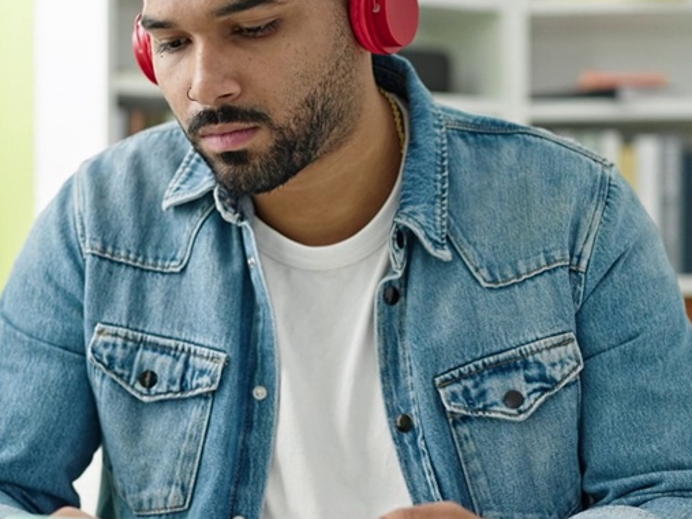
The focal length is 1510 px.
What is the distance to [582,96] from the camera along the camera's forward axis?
3419 millimetres

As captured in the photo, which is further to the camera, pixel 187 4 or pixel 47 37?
pixel 47 37

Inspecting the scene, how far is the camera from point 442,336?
1.42 meters

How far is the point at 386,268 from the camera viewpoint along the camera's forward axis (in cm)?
148

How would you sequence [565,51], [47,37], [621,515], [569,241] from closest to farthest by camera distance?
[621,515] < [569,241] < [47,37] < [565,51]

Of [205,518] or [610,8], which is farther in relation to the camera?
[610,8]

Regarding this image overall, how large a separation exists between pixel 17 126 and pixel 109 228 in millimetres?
1538

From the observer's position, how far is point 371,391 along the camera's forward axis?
1.44 metres

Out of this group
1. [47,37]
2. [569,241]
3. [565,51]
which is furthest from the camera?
[565,51]

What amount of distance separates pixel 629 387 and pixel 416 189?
0.28 m

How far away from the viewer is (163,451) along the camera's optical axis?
1.42 m

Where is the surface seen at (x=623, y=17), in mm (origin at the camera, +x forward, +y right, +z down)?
(3562, 649, -568)

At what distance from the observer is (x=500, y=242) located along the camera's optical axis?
144cm

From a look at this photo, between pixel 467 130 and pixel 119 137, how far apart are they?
1.59 metres

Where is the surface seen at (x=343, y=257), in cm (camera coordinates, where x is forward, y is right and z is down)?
(149, 0, 0)

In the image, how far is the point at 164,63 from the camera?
1401mm

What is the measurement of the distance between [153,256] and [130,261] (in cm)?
2

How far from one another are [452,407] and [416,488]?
0.08 m

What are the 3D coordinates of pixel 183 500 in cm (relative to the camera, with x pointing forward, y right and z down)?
(141, -15, 23)

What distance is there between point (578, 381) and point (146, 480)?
1.36 ft

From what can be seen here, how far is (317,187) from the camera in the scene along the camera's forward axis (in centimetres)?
150

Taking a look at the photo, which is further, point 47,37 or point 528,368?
point 47,37

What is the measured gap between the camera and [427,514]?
98 cm
